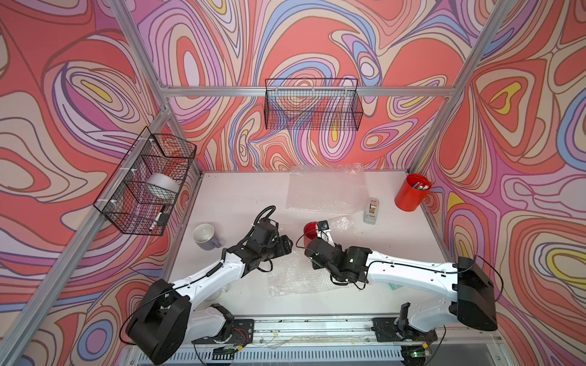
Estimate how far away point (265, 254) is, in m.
0.71
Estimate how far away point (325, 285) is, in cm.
84.5
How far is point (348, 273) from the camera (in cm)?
54.4
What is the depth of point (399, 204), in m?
1.09
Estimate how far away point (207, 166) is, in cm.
123.6
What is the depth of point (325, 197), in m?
1.10
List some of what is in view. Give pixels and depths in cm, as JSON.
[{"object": "flat bubble wrap sheet stack", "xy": [343, 186], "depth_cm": 114.7}, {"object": "red pen holder cup", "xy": [410, 196], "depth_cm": 98.8}, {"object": "lavender ceramic mug", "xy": [206, 241], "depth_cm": 87.3}]
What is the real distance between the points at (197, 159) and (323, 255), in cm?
92.2
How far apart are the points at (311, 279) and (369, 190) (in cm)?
54.3
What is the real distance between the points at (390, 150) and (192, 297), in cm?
110.7
